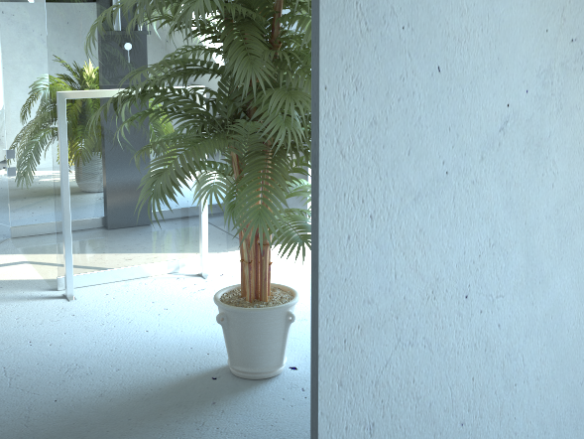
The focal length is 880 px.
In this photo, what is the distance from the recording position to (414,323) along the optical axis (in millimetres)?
1919

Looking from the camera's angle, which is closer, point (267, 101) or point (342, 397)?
point (267, 101)

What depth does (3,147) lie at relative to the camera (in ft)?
4.78

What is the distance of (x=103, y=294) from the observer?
1.59 m

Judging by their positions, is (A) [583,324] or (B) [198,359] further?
(A) [583,324]

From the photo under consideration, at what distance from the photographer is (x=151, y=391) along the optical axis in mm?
1675

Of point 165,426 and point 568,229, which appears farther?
point 568,229

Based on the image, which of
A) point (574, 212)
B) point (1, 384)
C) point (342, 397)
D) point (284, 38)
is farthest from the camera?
point (574, 212)

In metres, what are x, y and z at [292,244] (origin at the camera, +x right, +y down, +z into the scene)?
(0.00, 0.05, 1.75)

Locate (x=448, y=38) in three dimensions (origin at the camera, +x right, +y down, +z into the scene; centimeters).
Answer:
(33, -38, 181)

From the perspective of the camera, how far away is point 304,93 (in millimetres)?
1693

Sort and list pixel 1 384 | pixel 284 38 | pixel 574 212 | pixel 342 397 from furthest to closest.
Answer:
pixel 574 212 > pixel 342 397 > pixel 284 38 > pixel 1 384

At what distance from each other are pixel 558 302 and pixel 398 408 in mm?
497

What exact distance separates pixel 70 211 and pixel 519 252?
3.39 feet

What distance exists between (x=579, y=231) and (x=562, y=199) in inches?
4.2

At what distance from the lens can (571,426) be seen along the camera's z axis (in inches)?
87.8

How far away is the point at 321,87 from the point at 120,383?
66 cm

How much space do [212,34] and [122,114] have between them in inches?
8.6

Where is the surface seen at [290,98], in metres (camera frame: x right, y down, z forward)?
(0.00, -0.23, 1.68)

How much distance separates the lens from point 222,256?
1.68m

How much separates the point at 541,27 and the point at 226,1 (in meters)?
0.76

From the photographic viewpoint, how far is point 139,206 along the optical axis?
159 cm

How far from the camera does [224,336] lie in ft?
5.65
